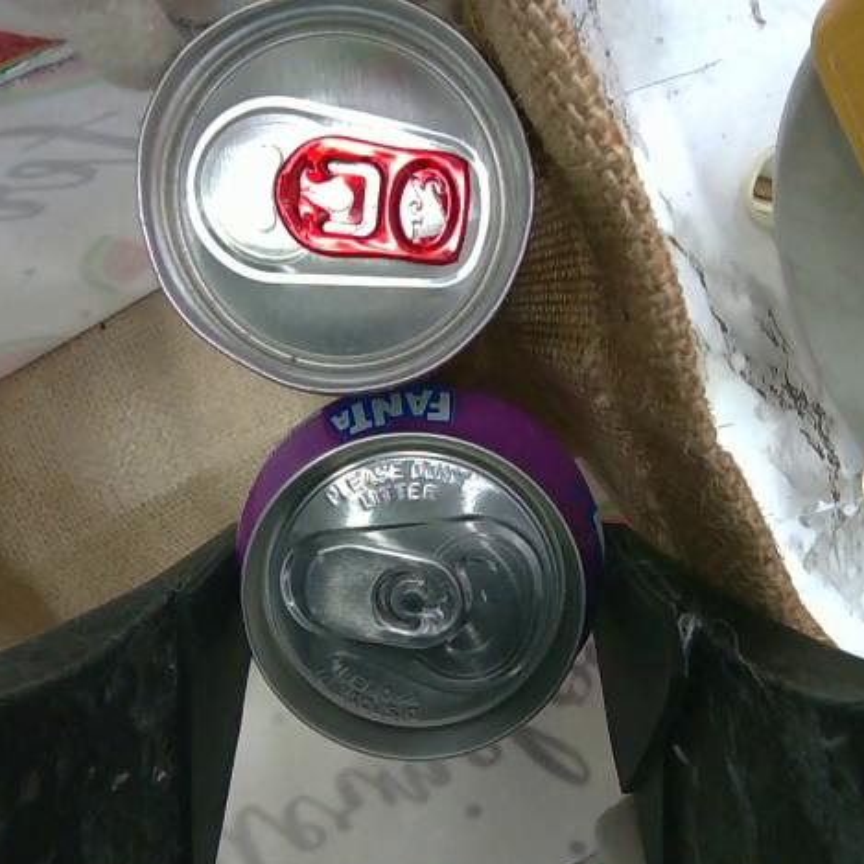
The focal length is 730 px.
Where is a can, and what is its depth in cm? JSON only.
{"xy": [336, 179], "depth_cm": 9.1}
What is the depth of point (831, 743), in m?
0.05
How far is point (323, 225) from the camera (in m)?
0.09
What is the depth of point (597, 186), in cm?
8.2
